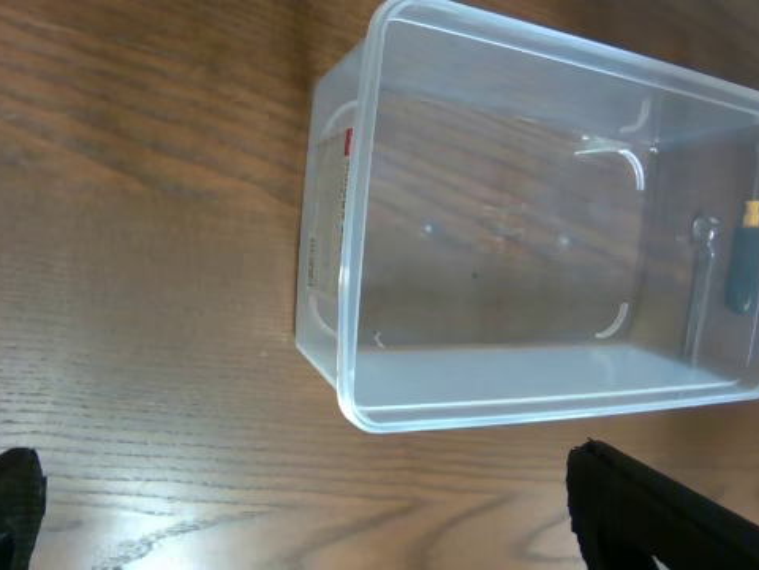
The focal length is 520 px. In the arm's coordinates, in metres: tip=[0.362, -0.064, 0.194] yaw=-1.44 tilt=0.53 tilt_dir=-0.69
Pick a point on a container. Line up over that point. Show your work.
Container: at (557, 208)
Spot straight below the gripper: (176, 310)
Gap right in the picture: about 0.271 m
Gap up in the picture: about 0.063 m
Picture right, in the arm's axes = (cos(yaw), sin(yaw)) = (cos(-1.44), sin(-1.44)) = (0.130, -0.991)
Picture up, in the arm's axes = (-sin(yaw), cos(yaw)) = (0.991, 0.130)
Move = gap right * picture right + gap up * picture up = 0.271 * (0.130, -0.991) + 0.063 * (0.991, 0.130) = (0.098, -0.260) m
Target = tip + move = (0.362, -0.064) + (0.098, -0.260) = (0.460, -0.324) m
Distance to move = sqrt(0.098^2 + (-0.260)^2) = 0.278 m
Lined up before moving (within 0.02 m)? 0.278 >= 0.02, so no
